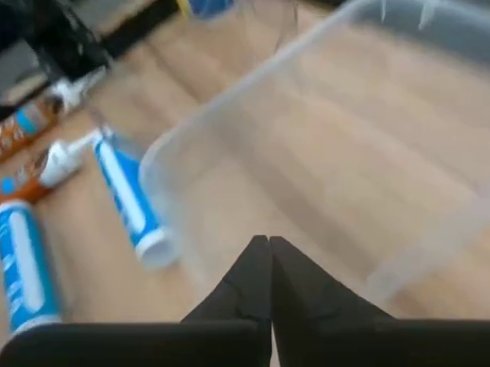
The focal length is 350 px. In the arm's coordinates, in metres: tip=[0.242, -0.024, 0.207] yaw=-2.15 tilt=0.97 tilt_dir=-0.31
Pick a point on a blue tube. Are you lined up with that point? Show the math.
Blue tube: pixel (30, 290)
Going straight down, the gripper lands at: (345, 348)
Error right in the image: about -0.324 m
Error up in the image: about 0.066 m
Image right, in the arm's axes = (cos(yaw), sin(yaw)) = (cos(-2.15), sin(-2.15)) = (-0.547, -0.837)
Image up, in the arm's axes = (-sin(yaw), cos(yaw)) = (0.837, -0.547)
Move = error right * image right + error up * image up = -0.324 * (-0.547, -0.837) + 0.066 * (0.837, -0.547) = (0.232, 0.235) m
Goal = tip + move = (0.242, -0.024) + (0.232, 0.235) = (0.474, 0.211) m
Distance to move = sqrt(0.232^2 + 0.235^2) = 0.330 m
Lined up (within 0.02 m)? 0.330 >= 0.02, so no
